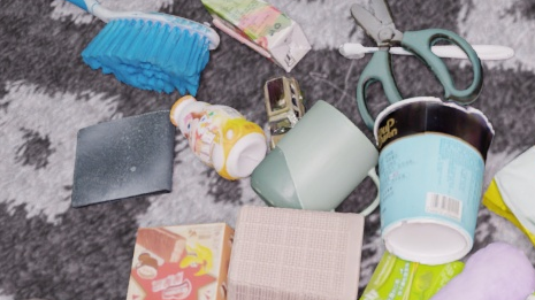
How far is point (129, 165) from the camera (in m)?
1.121
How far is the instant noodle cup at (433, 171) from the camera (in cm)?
93.3
